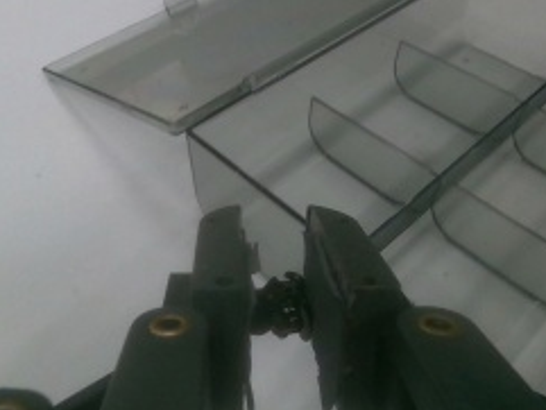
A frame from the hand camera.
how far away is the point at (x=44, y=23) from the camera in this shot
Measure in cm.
27.3 cm
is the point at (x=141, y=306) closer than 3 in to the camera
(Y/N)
N
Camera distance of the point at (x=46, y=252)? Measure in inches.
6.9 in
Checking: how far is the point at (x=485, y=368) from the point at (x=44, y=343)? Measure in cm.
13.8 cm
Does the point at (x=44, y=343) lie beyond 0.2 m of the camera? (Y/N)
N
